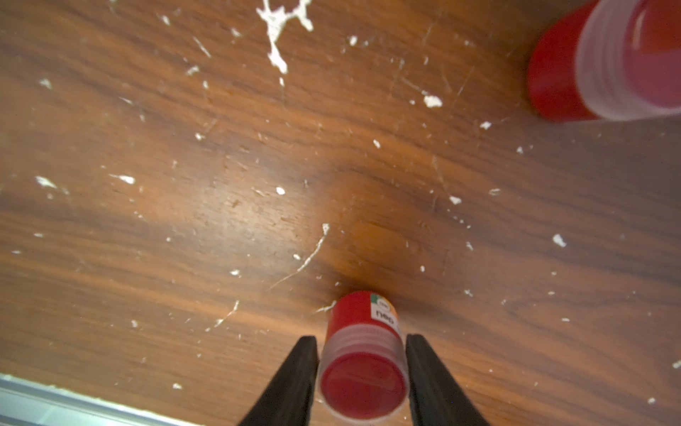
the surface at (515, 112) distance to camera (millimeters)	94
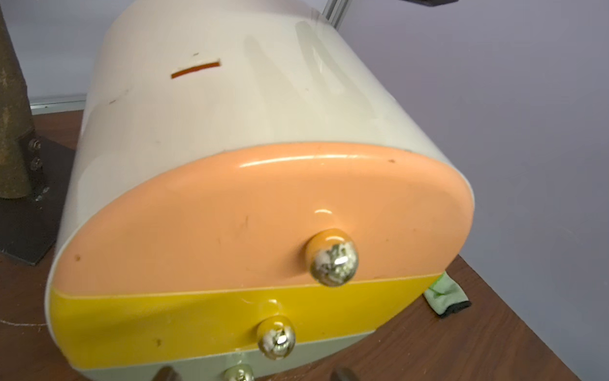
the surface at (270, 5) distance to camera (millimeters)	183
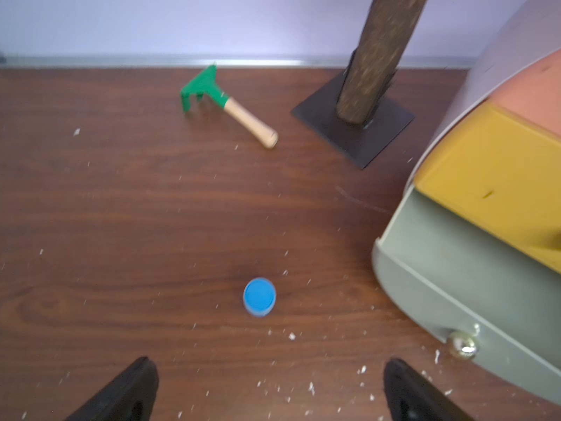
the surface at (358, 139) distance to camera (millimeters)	384
